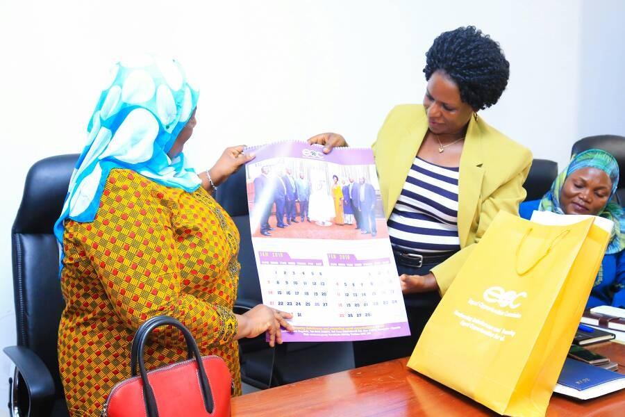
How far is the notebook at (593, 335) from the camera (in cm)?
151.0
